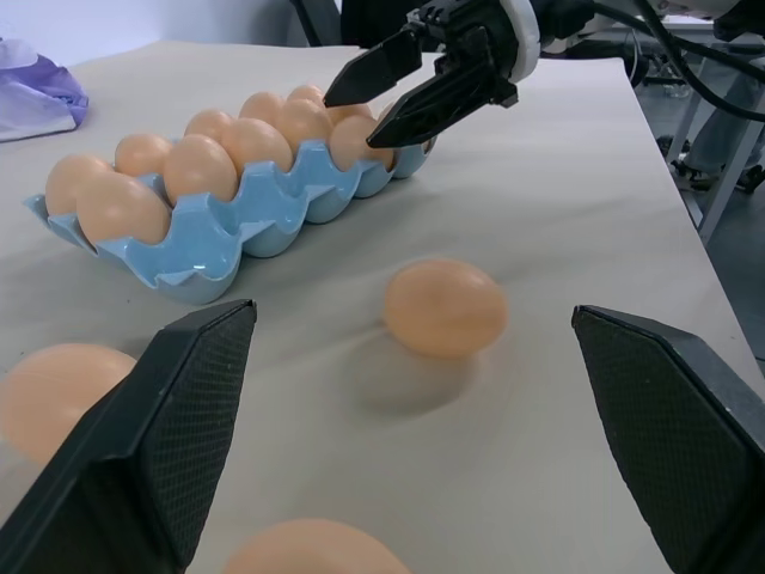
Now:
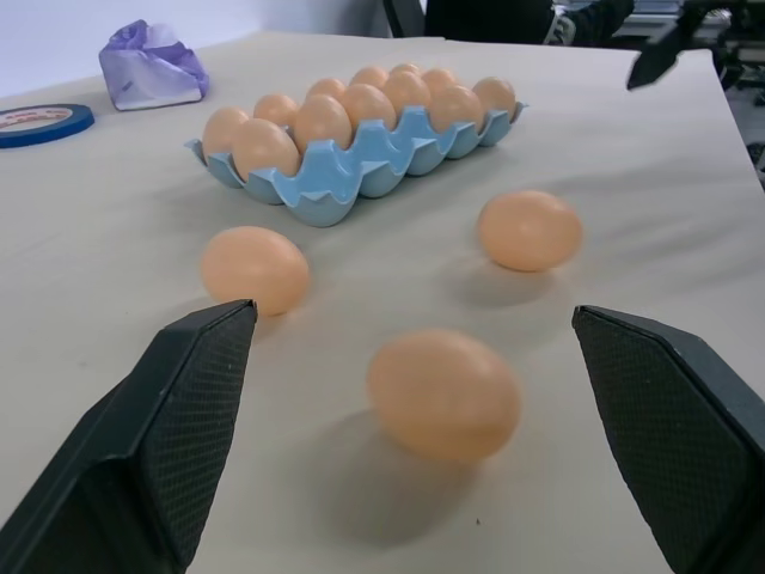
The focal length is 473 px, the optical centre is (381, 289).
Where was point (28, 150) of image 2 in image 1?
out of view
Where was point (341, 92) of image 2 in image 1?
[225, 128]
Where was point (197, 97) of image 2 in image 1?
[71, 125]
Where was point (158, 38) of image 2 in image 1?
[13, 57]
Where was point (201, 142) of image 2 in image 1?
[44, 199]
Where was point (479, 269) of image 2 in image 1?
[390, 356]
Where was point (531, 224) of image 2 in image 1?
[446, 305]
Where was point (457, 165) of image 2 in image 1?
[366, 205]
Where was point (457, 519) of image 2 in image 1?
out of view
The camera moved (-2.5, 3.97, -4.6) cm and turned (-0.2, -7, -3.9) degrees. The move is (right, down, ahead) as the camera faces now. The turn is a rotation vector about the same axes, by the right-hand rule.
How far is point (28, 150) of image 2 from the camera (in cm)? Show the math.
In image 1: out of view, so can't triangulate
Depth: about 43.0 cm
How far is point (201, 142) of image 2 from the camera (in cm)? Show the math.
In image 1: (44, 199)
Lens distortion: small
With the camera's turn undone = (44, 199) rotated by (0.2, 7, 3.9) degrees = (131, 185)
Parallax in x = 131 - 201 = -70 px
Pixels from centre = 131 - 381 = -250 px
Depth = (focal length * move right - pixels from centre * move ahead) / parallax = (473 * (-2.5) - (-250) * (-4.6)) / (-70) = (-1182.5 - 1150) / (-70) = -2332.5 / (-70) = 33.3 cm
